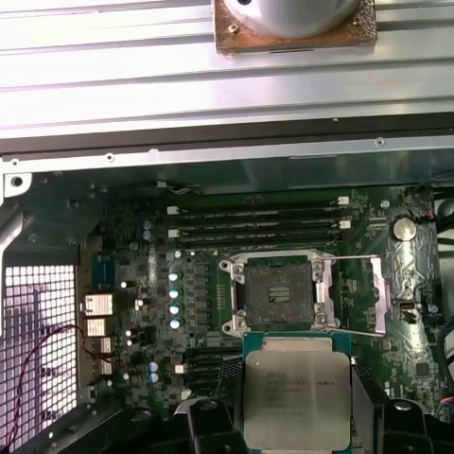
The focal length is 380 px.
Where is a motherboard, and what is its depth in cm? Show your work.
Pixel: (195, 271)
Edge pixels: (85, 298), (441, 298)
Span in the image = 441 - 85 = 356 px
Real span: about 30.1 cm
Distance = focal length * real span / span in the image = 380 * 30.1 / 356 = 32.1 cm
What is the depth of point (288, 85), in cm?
36.1
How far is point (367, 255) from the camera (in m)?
0.331
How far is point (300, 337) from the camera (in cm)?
17.6
